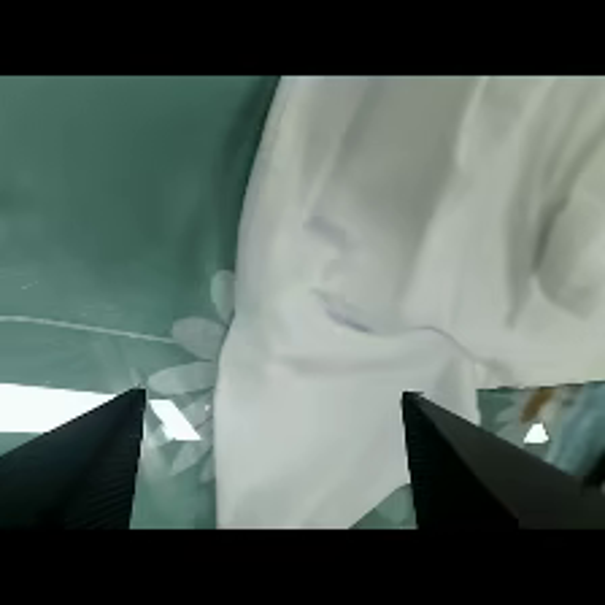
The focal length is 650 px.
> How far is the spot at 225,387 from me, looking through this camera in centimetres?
25.8
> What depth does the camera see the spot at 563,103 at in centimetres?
31.8
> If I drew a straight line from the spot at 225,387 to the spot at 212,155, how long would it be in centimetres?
9.6
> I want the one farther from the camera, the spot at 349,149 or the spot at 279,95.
spot at 349,149
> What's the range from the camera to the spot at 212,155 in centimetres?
20.3
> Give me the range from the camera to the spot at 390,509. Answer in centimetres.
41.8
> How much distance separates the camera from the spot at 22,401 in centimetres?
20.2
